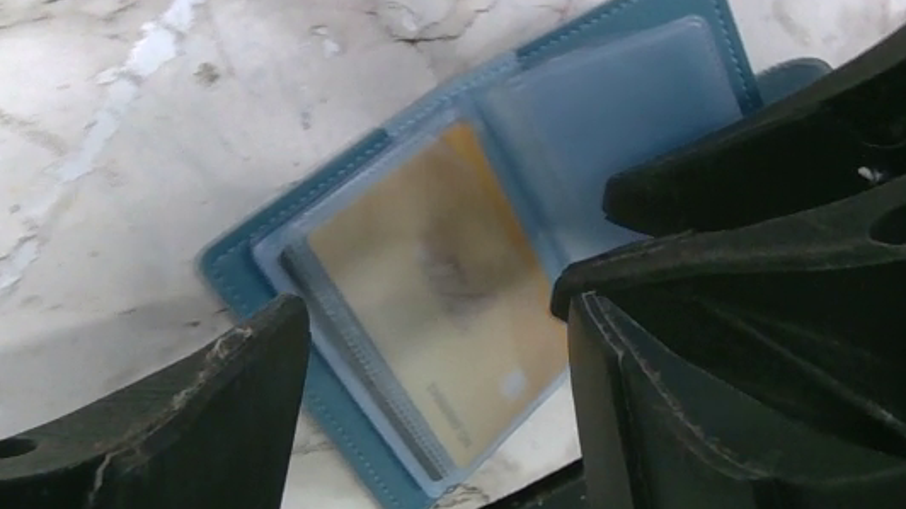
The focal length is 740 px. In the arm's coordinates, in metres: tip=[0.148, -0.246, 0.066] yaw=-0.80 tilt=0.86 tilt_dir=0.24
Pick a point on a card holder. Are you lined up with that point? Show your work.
Card holder: pixel (636, 24)
Going straight down, the gripper lands at: (355, 268)
Error right in the image ≈ 0.072 m
Error up in the image ≈ 0.063 m
Image right, in the arm's axes = (cos(yaw), sin(yaw)) = (cos(-0.80), sin(-0.80)) = (0.697, -0.717)
Image up, in the arm's axes = (-sin(yaw), cos(yaw)) = (0.717, 0.697)
Move = error right × image right + error up × image up = 0.072 × (0.697, -0.717) + 0.063 × (0.717, 0.697) = (0.095, -0.008) m
New position = tip + move = (0.148, -0.246) + (0.095, -0.008) = (0.243, -0.254) m
Distance to move = √(0.095² + (-0.008)²) = 0.095 m
Lined up (within 0.02 m)? 0.095 ≥ 0.02, so no
